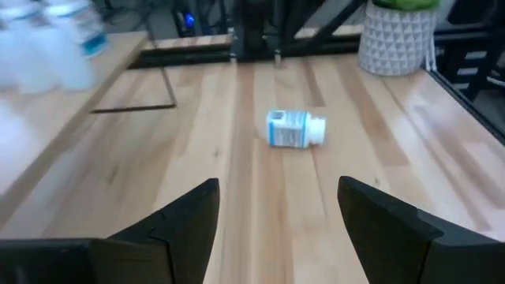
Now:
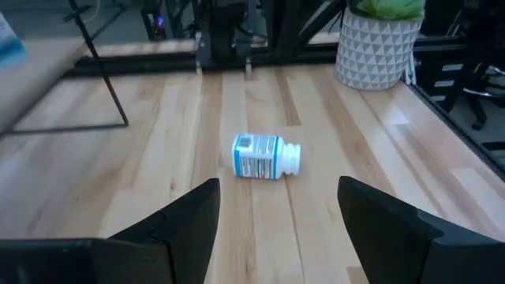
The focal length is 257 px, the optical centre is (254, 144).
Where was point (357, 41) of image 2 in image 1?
[379, 31]
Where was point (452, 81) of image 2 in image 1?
[476, 68]
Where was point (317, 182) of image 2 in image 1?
[339, 152]
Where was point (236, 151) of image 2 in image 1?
[270, 123]
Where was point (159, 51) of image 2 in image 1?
[197, 44]
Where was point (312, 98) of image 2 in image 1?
[336, 83]
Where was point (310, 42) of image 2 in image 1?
[334, 33]
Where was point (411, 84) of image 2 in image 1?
[431, 70]
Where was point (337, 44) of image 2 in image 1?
[359, 34]
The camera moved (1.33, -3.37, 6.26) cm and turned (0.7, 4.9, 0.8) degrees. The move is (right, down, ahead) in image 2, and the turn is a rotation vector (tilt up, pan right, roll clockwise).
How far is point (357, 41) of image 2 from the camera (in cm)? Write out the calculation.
In image 1: (379, 31)
Lens distortion: small
Corrected for the turn = (379, 31) rotated by (-0.7, -4.9, -0.8) degrees = (351, 37)
Disparity in x = 351 - 357 = -6 px, too small to triangulate
Depth by eye ≈ 44.2 cm
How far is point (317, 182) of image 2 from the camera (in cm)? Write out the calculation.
In image 1: (339, 152)
Lens distortion: small
Corrected for the turn = (339, 152) rotated by (-0.7, -4.9, -0.8) degrees = (315, 154)
Disparity in y = 154 - 182 = -28 px
Pixels from centre = 154 - 144 = 10 px
Depth = (focal length * move down - pixels from centre * move ahead) / disparity = (257 * (-3.37) - 10 * 6.26) / (-28) = (-866.09 - 62.6) / (-28) = -928.69 / (-28) = 33.2 cm
